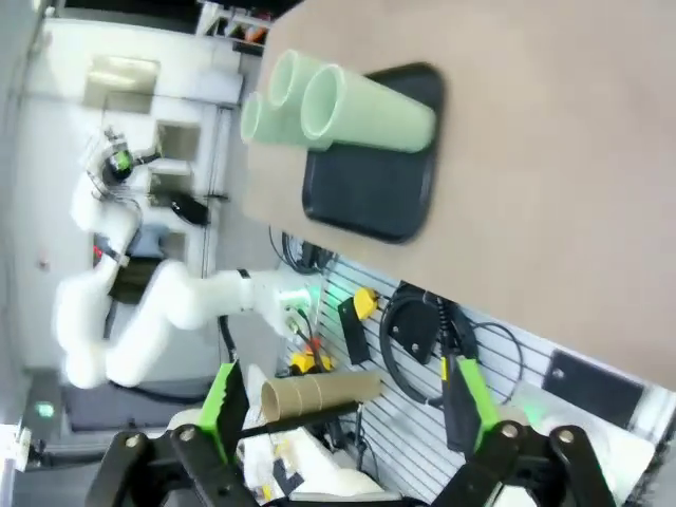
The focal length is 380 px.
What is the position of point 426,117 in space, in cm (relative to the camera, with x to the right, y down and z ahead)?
(11.3, -19.3, 46.5)

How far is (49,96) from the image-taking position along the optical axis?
9.595 feet

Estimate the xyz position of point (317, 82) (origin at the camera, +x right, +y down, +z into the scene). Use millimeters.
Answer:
(-27, -228, 441)

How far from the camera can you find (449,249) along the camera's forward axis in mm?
465

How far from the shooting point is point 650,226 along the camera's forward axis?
0.26 metres

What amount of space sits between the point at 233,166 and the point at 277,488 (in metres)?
3.47

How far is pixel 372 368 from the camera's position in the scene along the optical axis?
32.31 inches

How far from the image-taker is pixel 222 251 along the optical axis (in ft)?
13.67

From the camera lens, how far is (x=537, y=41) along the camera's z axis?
1.130ft

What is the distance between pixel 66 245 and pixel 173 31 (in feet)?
8.73

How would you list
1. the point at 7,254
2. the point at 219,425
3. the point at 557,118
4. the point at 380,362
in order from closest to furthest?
the point at 219,425, the point at 557,118, the point at 380,362, the point at 7,254

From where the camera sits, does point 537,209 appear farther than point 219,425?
Yes

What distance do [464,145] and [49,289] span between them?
15.006ft

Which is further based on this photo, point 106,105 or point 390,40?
point 106,105

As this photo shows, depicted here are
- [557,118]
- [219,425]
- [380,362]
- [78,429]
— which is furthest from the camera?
[78,429]

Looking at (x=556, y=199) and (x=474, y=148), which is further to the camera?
(x=474, y=148)

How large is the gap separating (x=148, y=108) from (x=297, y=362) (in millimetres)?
3805

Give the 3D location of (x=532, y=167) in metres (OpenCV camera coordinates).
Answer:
(0.207, -0.106, 0.367)

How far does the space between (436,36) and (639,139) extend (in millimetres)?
331

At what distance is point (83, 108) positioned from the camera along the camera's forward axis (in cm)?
318.2

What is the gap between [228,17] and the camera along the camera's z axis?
2.60m

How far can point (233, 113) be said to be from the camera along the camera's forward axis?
4.02 meters

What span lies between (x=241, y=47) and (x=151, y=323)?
3.48 m
